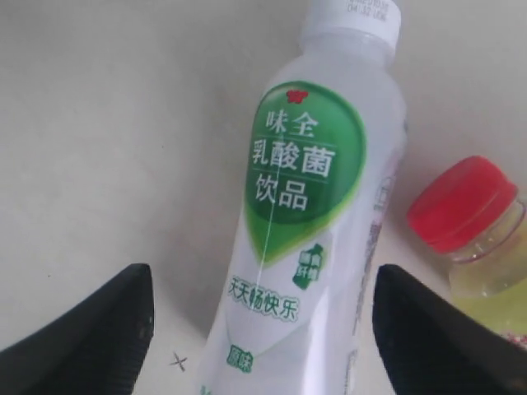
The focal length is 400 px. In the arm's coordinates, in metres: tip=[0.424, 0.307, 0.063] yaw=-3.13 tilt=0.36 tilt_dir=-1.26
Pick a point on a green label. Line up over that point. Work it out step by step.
Green label: pixel (306, 205)
Going straight down, the gripper lands at: (266, 270)
Gap right in the picture ≈ 0.013 m
Gap up in the picture ≈ 0.024 m
Picture right, in the arm's axes = (cos(yaw), sin(yaw)) = (cos(-3.13), sin(-3.13)) = (-1.000, -0.012)
Picture up, in the arm's axes = (-sin(yaw), cos(yaw)) = (0.012, -1.000)
Move = gap right × picture right + gap up × picture up = 0.013 × (-1.000, -0.012) + 0.024 × (0.012, -1.000) = (-0.013, -0.024) m
Target = tip + move = (0.424, 0.307) + (-0.013, -0.024) = (0.411, 0.283) m
Length of the move = √((-0.013)² + (-0.024)²) = 0.027 m
Already lined up (within 0.02 m)? 0.027 ≥ 0.02, so no
